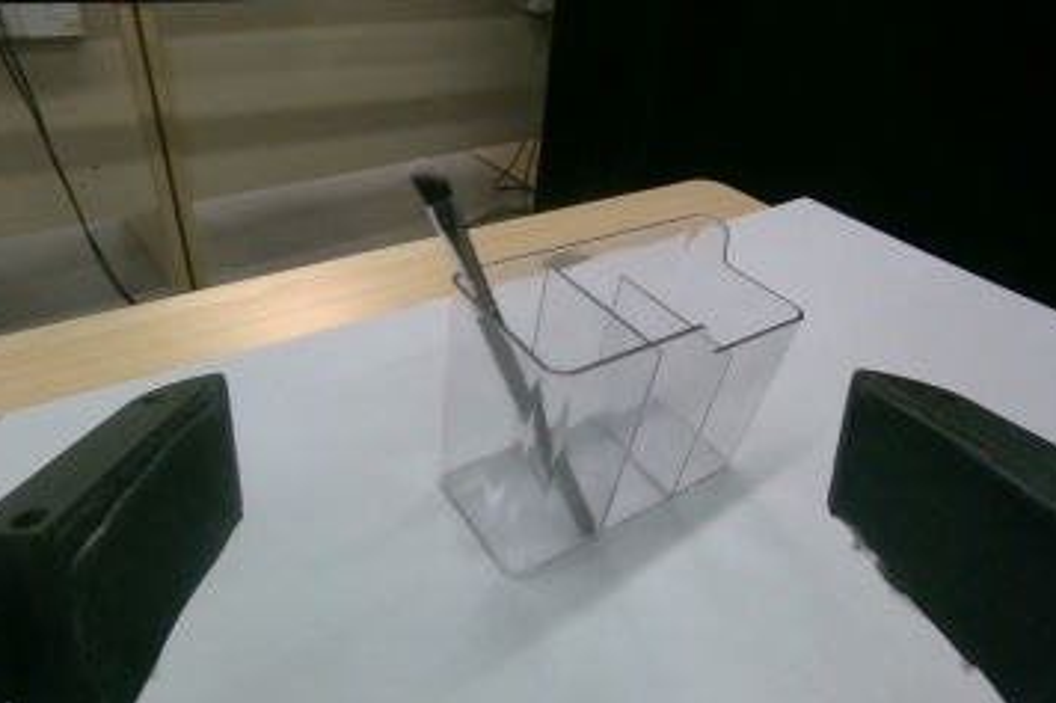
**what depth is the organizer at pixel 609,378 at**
Around 191 mm.

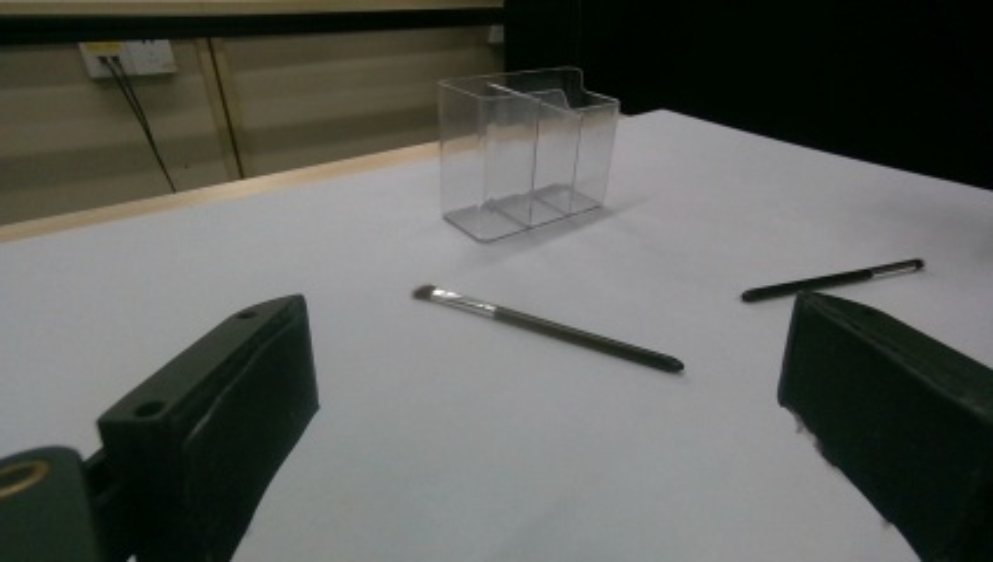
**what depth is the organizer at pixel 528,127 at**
Around 333 mm.

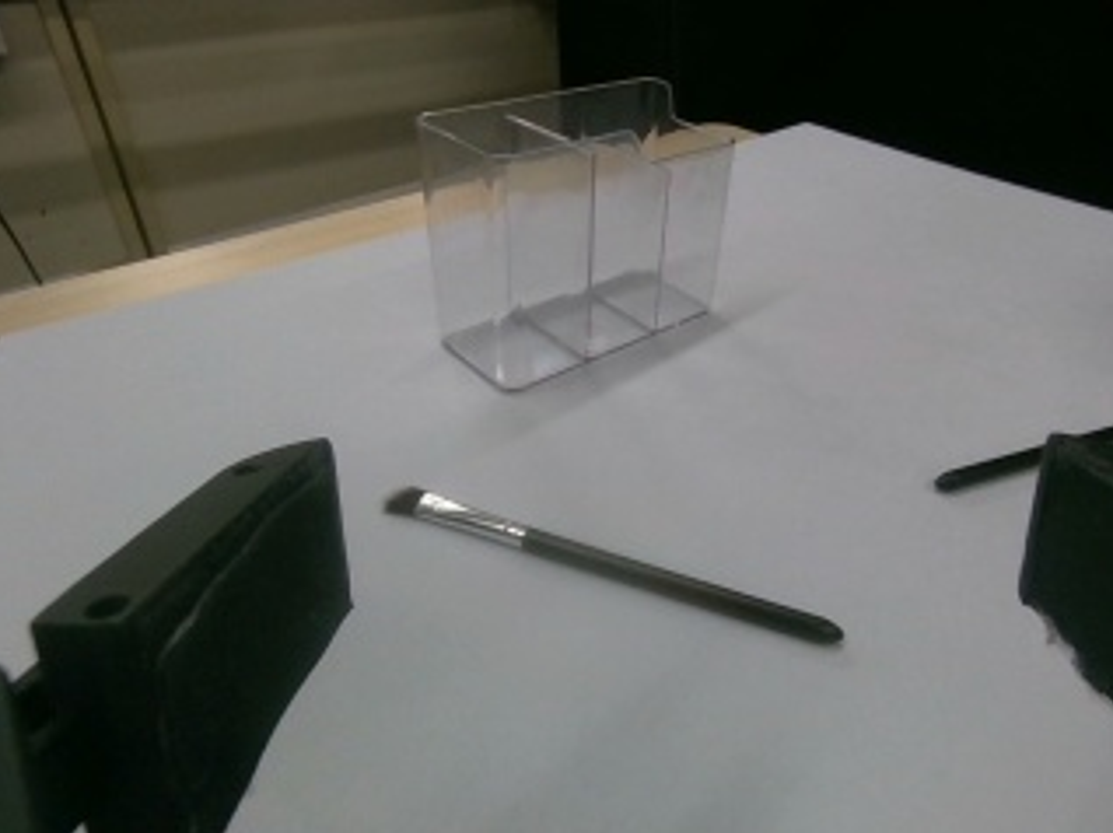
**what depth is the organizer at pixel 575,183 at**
Around 284 mm.

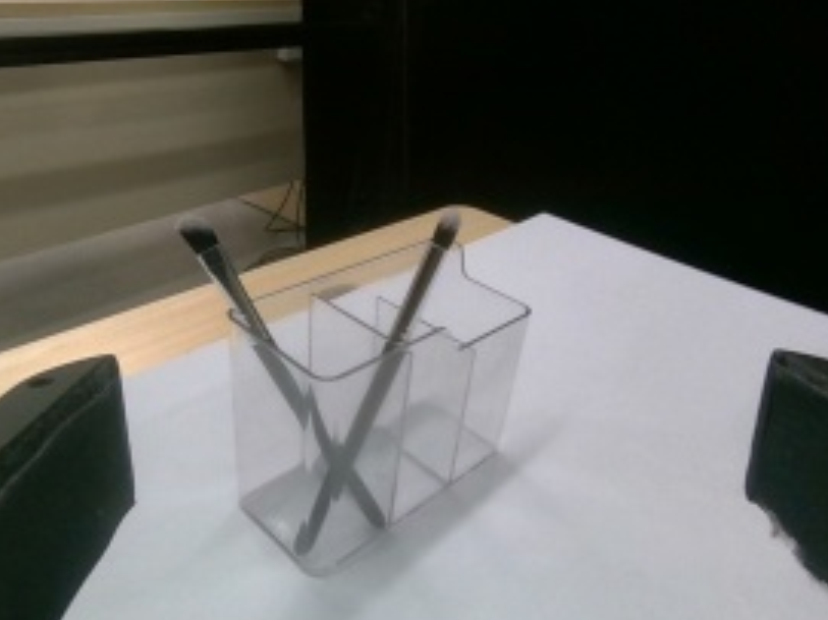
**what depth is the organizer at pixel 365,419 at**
Around 243 mm.

